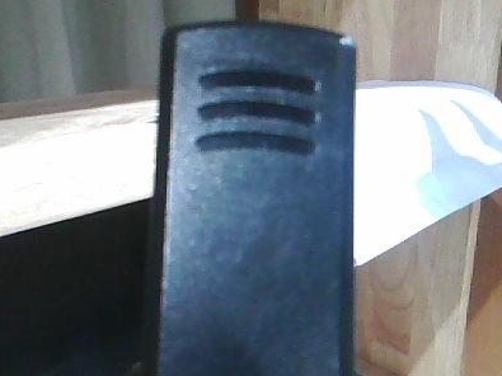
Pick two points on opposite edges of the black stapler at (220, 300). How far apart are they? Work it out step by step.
Actual span ~ 2.9 cm
Opposite edges: (150, 300), (352, 300)
Span in pixels = 352 - 150 = 202 px
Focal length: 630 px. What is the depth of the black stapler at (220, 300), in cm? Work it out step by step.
Distance from the camera = focal length * actual span / span in pixels = 630 * 2.9 / 202 = 9.0 cm
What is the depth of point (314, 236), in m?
0.091
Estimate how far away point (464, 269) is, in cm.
69.1
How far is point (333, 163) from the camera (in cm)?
9.2
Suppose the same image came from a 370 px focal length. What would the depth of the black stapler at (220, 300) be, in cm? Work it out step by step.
Distance from the camera = focal length * actual span / span in pixels = 370 * 2.9 / 202 = 5.3 cm
